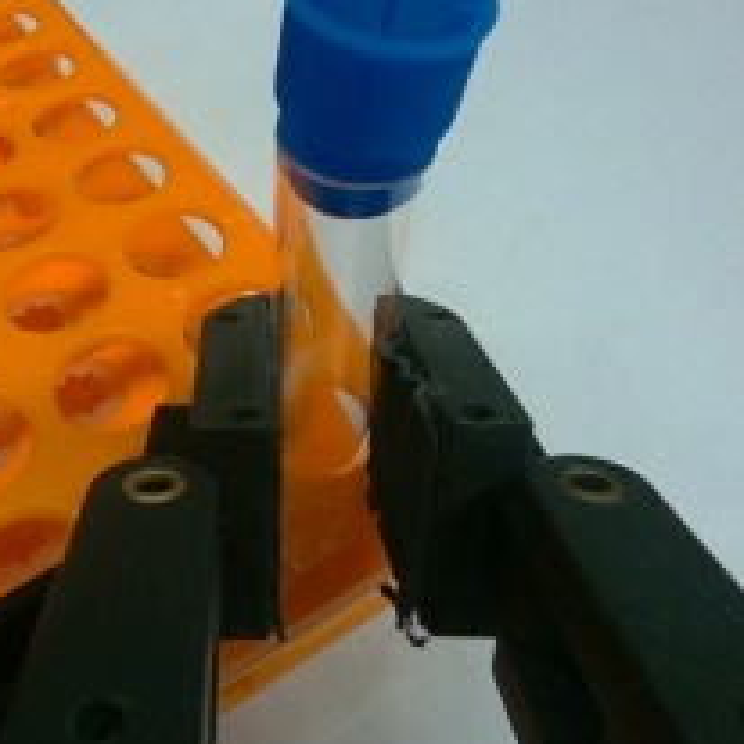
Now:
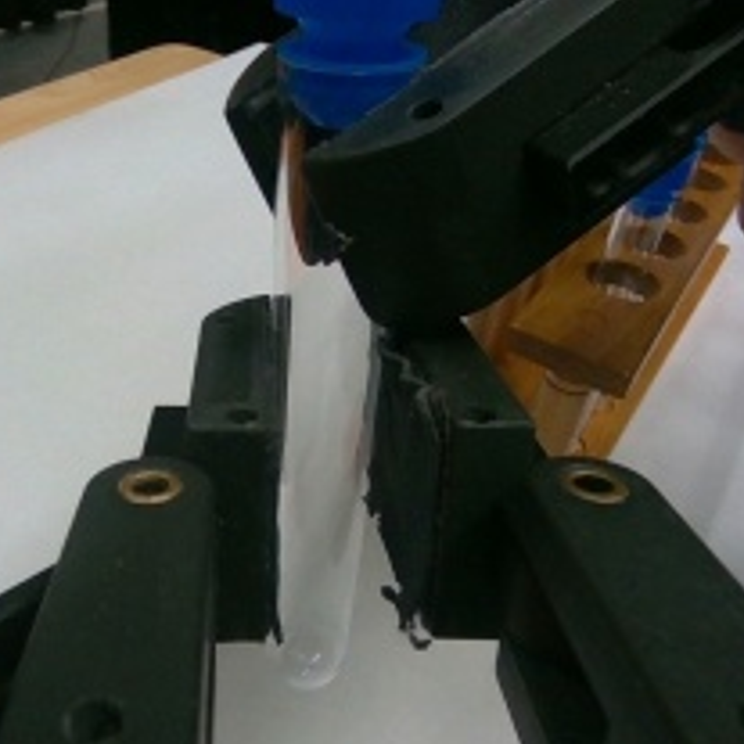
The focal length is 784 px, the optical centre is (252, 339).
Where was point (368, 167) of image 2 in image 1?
moved
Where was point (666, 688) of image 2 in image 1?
on the gripper
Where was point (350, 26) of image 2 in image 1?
moved
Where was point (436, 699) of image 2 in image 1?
out of view
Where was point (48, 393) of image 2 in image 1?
[614, 62]
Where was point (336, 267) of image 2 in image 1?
moved
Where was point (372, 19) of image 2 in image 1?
moved
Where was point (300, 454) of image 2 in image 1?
moved
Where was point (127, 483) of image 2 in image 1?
on the gripper
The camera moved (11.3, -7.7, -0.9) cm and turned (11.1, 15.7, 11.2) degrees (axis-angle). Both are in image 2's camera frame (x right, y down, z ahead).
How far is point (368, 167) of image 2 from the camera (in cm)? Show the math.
Same point in image 1: it moved, so can't triangulate
Depth ~ 6.5 cm
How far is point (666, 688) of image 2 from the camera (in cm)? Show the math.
Same point in image 1: it moves with the camera, so can't triangulate
Depth ~ 5.0 cm
